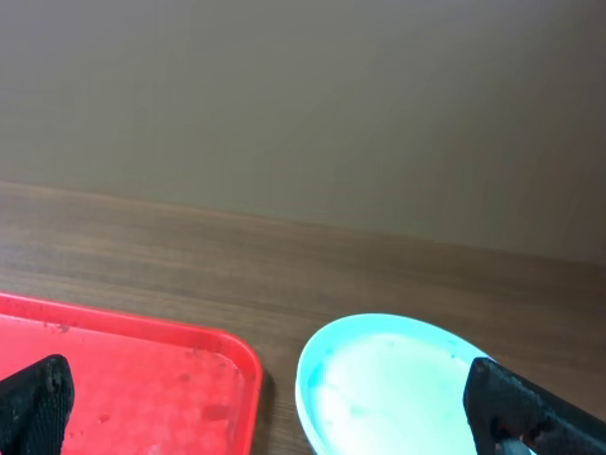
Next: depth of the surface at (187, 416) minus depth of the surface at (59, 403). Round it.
0.21 m
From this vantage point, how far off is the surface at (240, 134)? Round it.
0.57 m
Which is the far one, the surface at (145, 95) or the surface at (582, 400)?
the surface at (145, 95)
